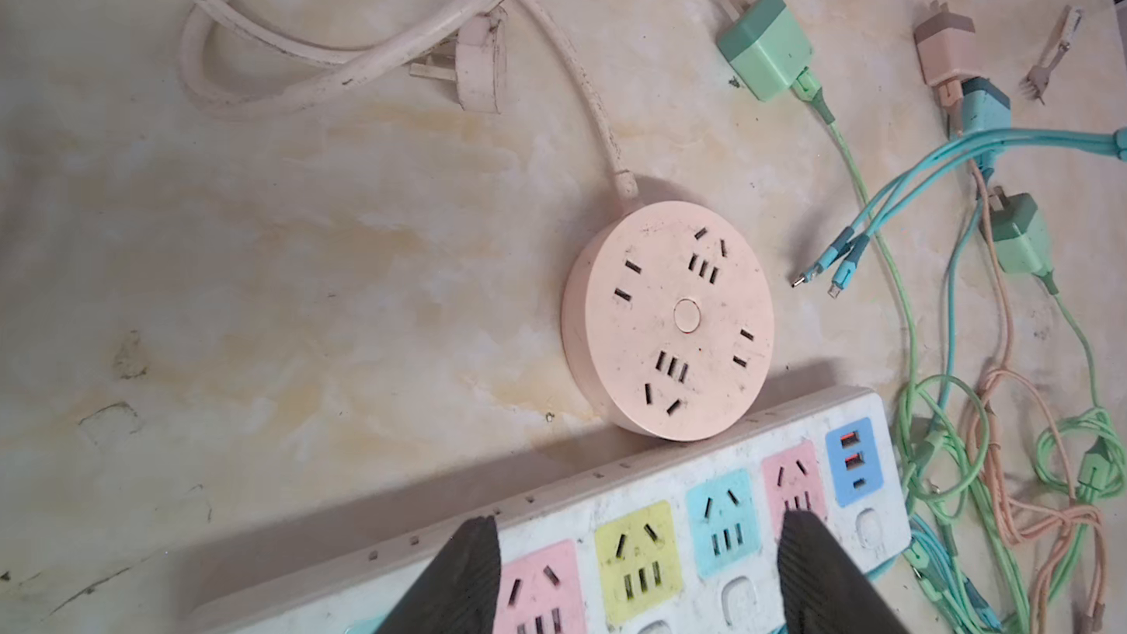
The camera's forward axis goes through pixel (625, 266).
Prompt: What is the 3D position of the teal cube plug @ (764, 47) relative to the camera, given as x, y, z in m with axes x right, y up, z forward?
Response: (0.072, 0.106, 0.294)

